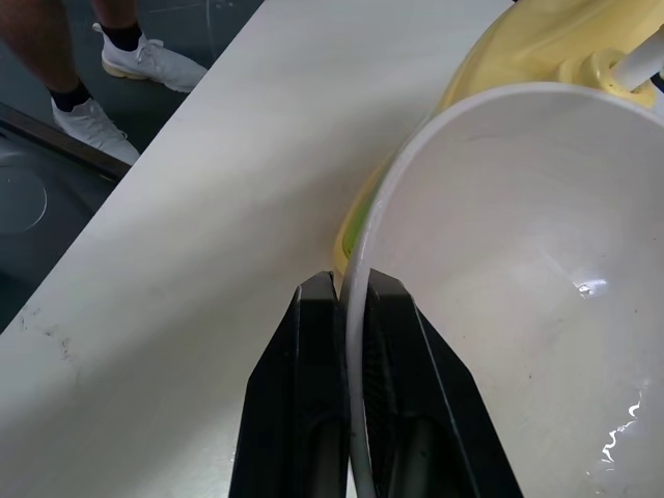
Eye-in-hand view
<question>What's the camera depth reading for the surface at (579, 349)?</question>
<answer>5.4 in</answer>
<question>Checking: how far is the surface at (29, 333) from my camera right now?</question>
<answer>8.0 in</answer>
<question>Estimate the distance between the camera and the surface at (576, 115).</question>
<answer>4.3 in</answer>
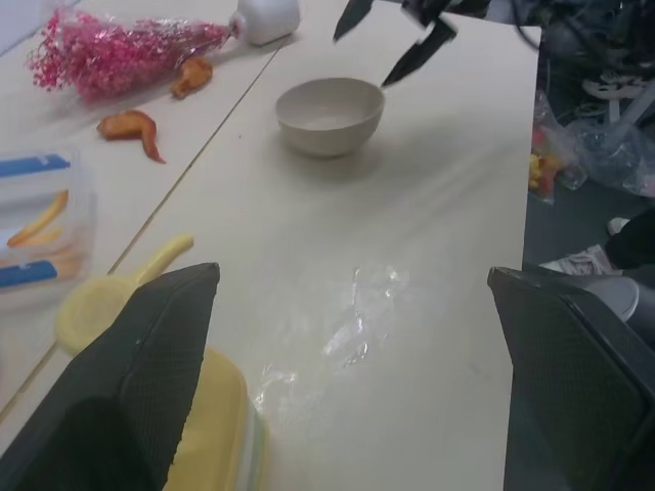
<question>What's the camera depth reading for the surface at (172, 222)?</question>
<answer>15.5 in</answer>
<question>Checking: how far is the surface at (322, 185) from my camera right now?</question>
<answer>16.4 in</answer>
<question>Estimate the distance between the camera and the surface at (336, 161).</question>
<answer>17.2 in</answer>
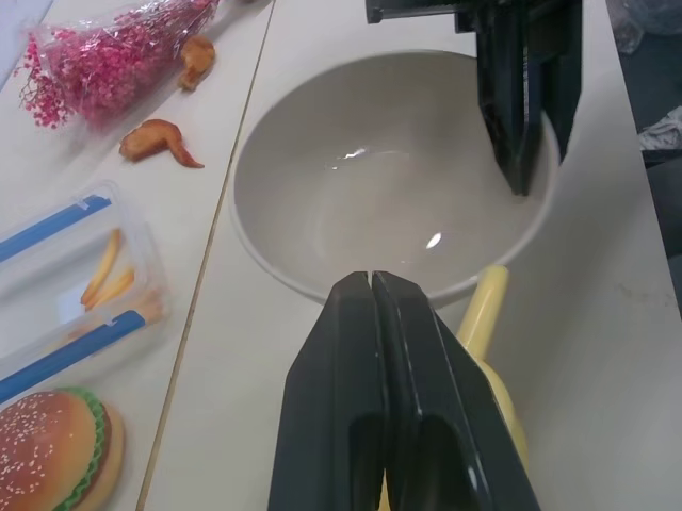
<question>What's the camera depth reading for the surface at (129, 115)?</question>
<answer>19.1 in</answer>
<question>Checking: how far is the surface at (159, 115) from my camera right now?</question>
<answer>18.6 in</answer>
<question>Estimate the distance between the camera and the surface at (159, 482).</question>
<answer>11.2 in</answer>
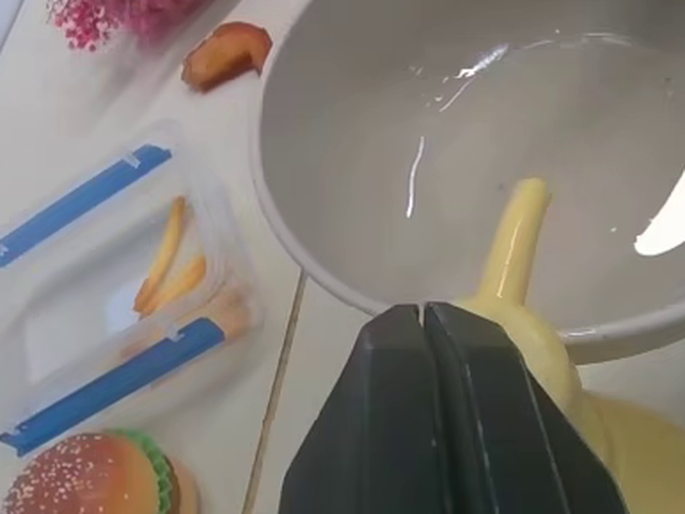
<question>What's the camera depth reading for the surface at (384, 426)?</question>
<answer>2.6 in</answer>
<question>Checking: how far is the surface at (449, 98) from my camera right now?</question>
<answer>8.5 in</answer>
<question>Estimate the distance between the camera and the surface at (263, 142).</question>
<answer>7.1 in</answer>
